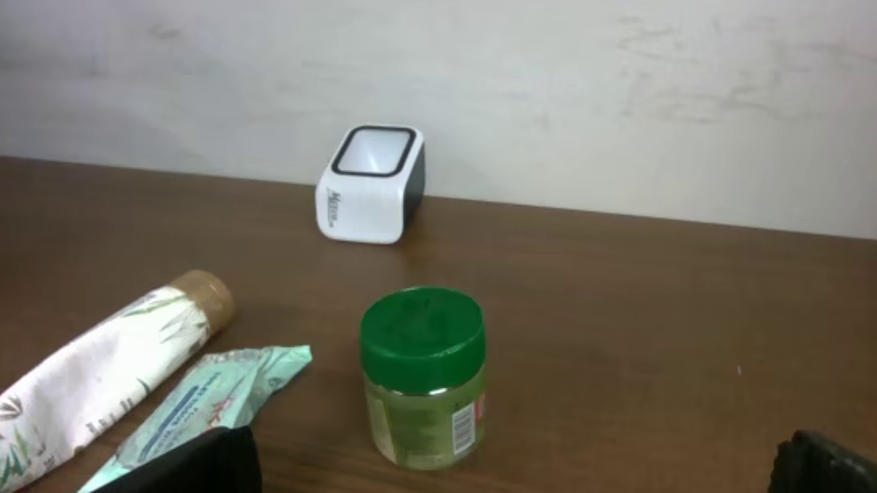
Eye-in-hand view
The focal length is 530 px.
Which side of the packet at x=233, y=380 is the inner side, facing the jar, in the image, right or left?
A) right B) left
A
Which direction should a lid resting on the jar be shifted in the image to cover the packet at x=233, y=380 instead, right or left?
A) right B) left
B
